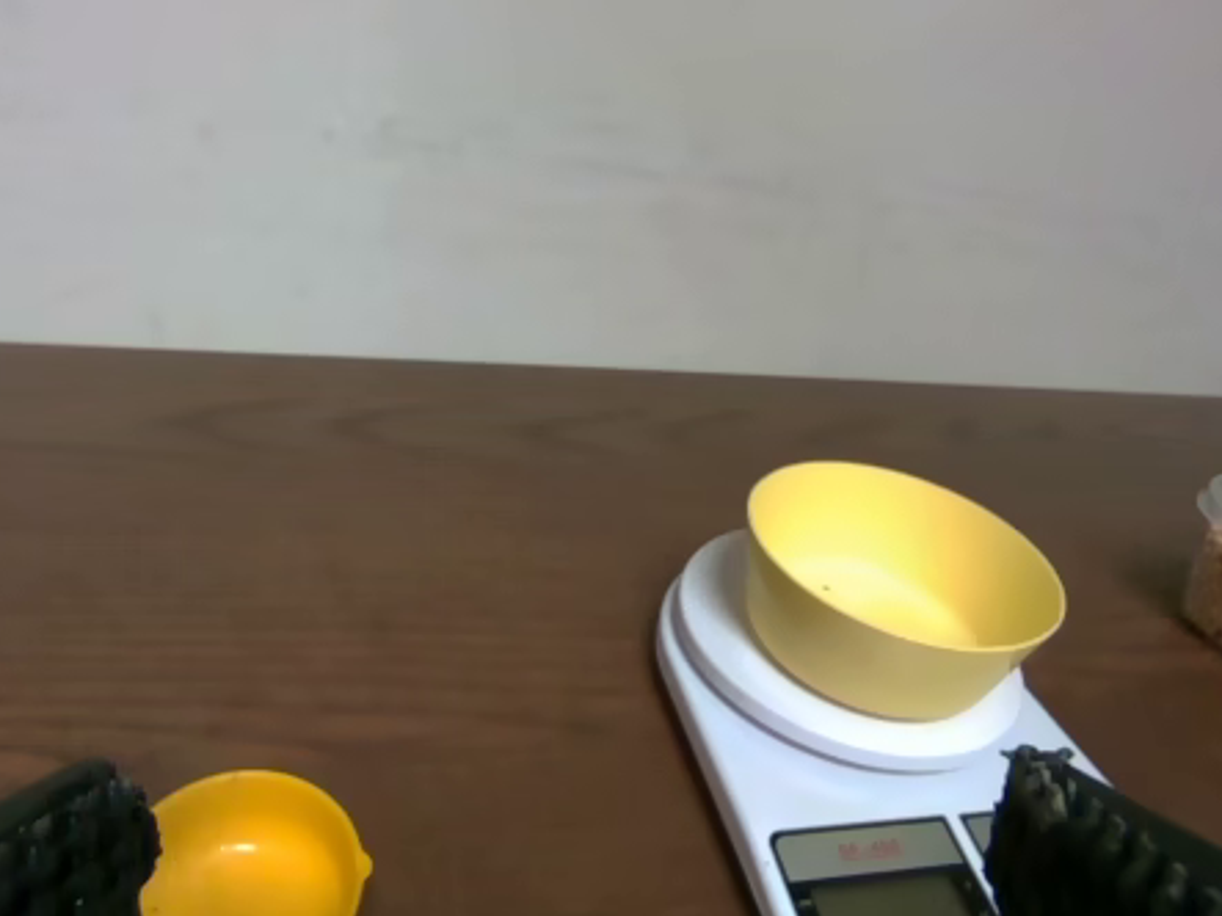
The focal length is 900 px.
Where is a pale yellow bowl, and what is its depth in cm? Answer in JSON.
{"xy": [900, 591], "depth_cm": 37.7}
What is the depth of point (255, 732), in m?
0.31
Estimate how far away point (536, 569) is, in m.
0.42
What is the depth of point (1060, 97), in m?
0.63
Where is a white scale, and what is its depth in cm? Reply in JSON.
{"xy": [859, 795], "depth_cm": 30.2}
